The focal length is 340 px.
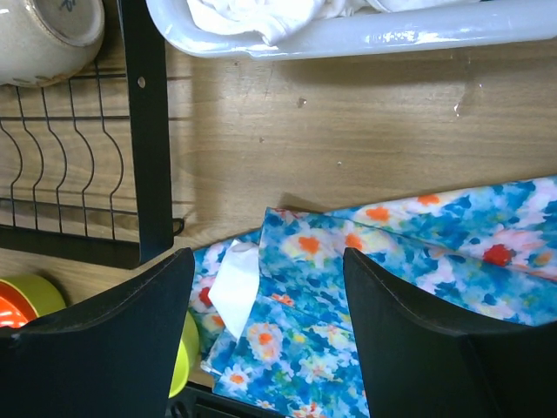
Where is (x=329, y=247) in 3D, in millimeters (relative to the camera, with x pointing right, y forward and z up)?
(40, 280, -30)

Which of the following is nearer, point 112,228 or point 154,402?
point 154,402

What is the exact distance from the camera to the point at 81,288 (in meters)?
0.419

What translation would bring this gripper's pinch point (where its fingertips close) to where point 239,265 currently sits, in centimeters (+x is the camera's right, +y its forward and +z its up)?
(-3.1, 16.0, -2.9)

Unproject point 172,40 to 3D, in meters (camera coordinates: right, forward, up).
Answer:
(-0.062, 0.193, 0.097)

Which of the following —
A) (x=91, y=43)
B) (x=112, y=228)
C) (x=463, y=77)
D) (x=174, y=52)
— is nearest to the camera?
(x=463, y=77)

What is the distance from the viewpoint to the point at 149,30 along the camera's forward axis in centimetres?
26.5

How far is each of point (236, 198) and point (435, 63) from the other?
19.7 centimetres

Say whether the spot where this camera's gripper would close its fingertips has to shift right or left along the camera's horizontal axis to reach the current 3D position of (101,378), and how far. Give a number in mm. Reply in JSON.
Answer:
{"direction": "left", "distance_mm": 32}

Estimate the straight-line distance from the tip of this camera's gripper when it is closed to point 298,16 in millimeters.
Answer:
113

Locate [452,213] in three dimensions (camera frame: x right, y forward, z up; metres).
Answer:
(0.128, 0.254, -0.002)

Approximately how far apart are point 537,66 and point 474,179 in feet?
0.274

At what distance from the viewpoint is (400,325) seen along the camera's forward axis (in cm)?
7.6

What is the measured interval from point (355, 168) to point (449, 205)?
0.077m

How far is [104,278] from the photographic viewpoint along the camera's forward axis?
40.3 centimetres

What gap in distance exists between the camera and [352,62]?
0.263 metres

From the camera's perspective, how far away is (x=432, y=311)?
0.078 meters

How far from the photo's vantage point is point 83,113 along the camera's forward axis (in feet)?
1.130

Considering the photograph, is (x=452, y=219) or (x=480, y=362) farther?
(x=452, y=219)

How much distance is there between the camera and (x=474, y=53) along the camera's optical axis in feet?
0.779

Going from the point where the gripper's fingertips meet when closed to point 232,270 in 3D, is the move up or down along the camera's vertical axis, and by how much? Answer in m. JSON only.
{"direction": "down", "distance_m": 0.035}

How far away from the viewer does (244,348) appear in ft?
1.071

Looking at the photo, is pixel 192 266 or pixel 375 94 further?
pixel 375 94

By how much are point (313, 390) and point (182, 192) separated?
227 mm

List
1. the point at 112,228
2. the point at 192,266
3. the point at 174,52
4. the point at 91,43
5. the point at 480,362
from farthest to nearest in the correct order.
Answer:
the point at 112,228 > the point at 174,52 > the point at 91,43 > the point at 192,266 > the point at 480,362

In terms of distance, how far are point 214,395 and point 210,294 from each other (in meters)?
0.146

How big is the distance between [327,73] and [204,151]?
0.132 meters
